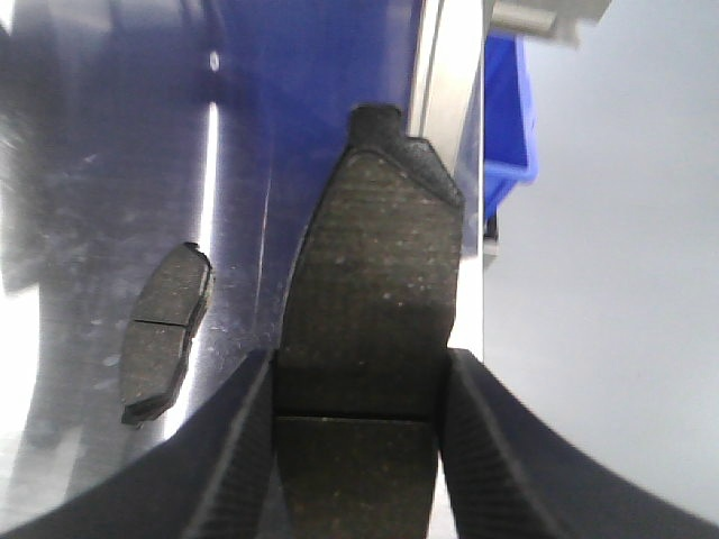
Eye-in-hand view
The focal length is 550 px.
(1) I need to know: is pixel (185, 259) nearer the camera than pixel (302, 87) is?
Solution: yes
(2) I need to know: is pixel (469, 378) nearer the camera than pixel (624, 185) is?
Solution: yes
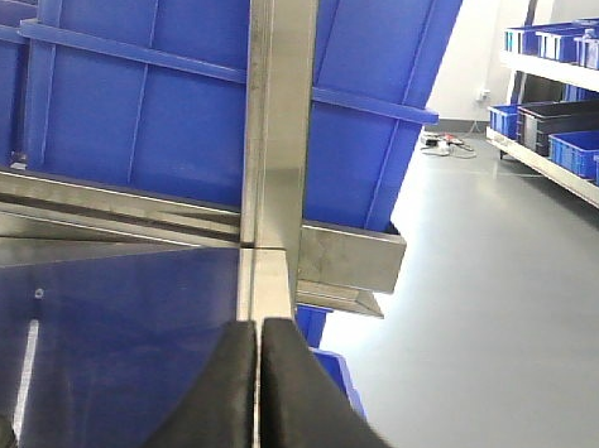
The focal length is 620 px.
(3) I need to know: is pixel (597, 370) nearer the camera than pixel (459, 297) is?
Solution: yes
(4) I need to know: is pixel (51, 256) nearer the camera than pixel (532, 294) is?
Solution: yes
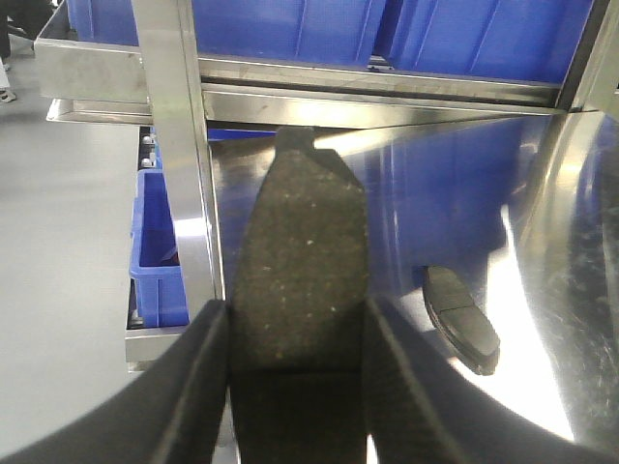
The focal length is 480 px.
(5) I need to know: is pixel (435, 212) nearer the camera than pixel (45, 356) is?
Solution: yes
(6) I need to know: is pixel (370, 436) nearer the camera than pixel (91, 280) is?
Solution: yes
